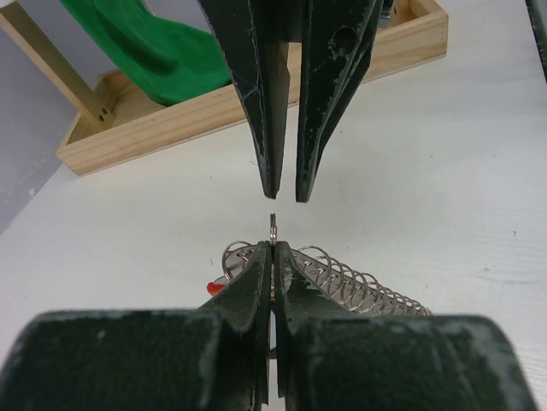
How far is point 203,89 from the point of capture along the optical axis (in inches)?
20.57

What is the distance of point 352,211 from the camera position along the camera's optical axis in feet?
1.048

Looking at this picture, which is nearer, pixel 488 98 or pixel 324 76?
pixel 324 76

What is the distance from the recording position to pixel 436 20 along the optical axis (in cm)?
39.0

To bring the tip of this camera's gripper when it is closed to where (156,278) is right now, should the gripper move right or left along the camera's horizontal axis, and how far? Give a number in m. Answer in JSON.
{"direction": "left", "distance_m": 0.124}

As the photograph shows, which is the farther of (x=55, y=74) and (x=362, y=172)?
(x=55, y=74)

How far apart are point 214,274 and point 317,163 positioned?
21.1 cm

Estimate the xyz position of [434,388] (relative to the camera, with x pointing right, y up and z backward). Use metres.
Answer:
(0.014, -0.016, -0.029)

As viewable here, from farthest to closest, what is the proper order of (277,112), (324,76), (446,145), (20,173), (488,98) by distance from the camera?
(20,173)
(488,98)
(446,145)
(277,112)
(324,76)

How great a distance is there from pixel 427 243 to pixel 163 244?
0.271 meters

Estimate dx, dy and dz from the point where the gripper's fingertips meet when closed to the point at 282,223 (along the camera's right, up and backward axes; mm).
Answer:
(6, 0, -189)

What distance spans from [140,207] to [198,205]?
0.091 meters

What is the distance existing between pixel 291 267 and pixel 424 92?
364mm

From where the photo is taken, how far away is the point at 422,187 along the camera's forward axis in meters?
0.311

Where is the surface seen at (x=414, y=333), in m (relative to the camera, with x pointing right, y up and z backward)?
(0.013, -0.013, -0.032)

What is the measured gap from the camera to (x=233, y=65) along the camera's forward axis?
0.393ft

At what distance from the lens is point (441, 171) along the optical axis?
315 mm

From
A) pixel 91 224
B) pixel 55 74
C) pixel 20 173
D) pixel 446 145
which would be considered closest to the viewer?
pixel 446 145

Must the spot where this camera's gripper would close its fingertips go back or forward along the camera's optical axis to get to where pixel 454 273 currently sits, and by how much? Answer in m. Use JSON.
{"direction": "forward", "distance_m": 0.105}

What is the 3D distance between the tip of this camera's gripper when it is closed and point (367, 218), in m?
0.181

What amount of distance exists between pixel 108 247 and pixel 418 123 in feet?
1.272

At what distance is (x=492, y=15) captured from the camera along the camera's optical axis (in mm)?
442

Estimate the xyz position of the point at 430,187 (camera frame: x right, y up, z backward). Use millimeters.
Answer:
(141, 16, -308)

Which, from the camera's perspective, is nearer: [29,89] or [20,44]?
[20,44]

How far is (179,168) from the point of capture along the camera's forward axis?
0.456 metres

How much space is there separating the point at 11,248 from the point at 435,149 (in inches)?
22.17

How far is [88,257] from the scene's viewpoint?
402mm
